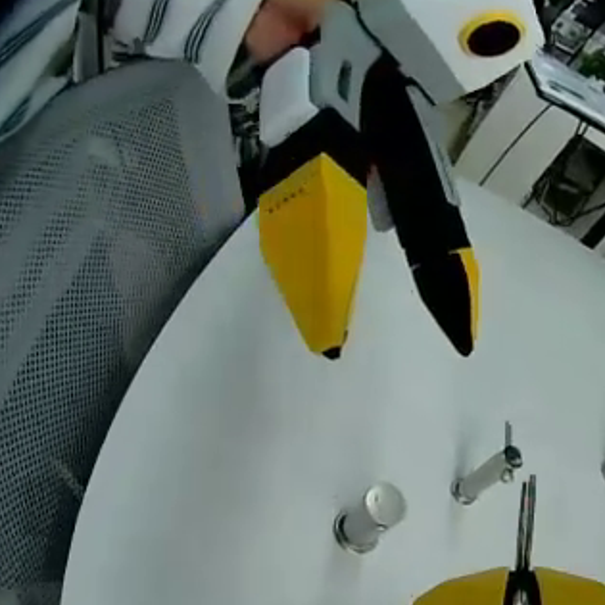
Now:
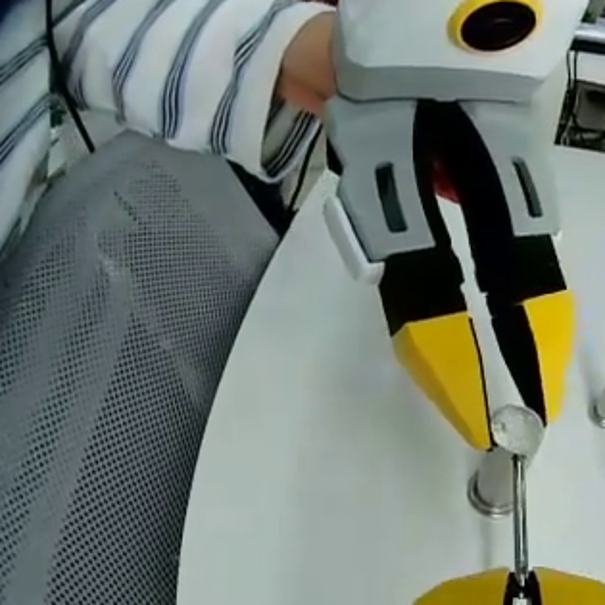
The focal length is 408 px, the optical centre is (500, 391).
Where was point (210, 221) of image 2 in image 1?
[192, 179]
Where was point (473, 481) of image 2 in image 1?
[340, 518]
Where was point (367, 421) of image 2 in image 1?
[267, 434]
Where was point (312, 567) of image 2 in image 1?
[193, 547]
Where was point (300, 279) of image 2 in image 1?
[249, 268]
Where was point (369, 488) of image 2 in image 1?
[254, 494]
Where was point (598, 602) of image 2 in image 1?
on the gripper
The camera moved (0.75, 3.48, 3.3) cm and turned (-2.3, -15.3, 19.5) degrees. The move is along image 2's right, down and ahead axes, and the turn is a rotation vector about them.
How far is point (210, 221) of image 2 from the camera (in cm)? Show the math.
Same point in image 1: (192, 179)
Lens distortion: too large to triangulate
Depth by eye ≈ 22.6 cm
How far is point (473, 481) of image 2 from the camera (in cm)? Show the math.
Same point in image 1: (340, 518)
Lens distortion: too large to triangulate
Depth by eye ≈ 19.7 cm
